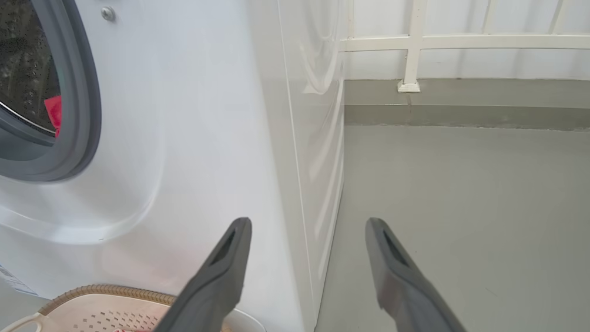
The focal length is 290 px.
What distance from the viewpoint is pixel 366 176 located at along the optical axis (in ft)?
2.238

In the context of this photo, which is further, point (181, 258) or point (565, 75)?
point (565, 75)

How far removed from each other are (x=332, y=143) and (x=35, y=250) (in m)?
0.427

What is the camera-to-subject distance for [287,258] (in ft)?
0.796

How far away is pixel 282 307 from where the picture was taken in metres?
0.294

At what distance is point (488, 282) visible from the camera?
1.430ft

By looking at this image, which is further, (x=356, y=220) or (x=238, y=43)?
(x=356, y=220)

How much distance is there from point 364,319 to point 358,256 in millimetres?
112

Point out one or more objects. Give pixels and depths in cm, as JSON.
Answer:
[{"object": "white railing", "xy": [510, 42], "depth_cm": 77.5}, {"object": "basket", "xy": [100, 291], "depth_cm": 35.4}, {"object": "machine", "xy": [205, 116], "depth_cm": 17.8}]

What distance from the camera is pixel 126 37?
0.593 feet

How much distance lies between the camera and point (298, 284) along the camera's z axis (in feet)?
0.906

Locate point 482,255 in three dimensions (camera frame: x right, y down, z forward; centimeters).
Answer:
(31.9, 15.3, 47.8)

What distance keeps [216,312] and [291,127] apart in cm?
15.7

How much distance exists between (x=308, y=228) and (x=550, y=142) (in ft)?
2.537

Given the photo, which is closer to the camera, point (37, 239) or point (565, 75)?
point (37, 239)

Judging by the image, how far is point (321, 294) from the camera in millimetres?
420

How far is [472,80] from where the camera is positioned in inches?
35.94

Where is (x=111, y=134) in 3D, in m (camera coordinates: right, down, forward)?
(-0.149, -0.025, 0.234)
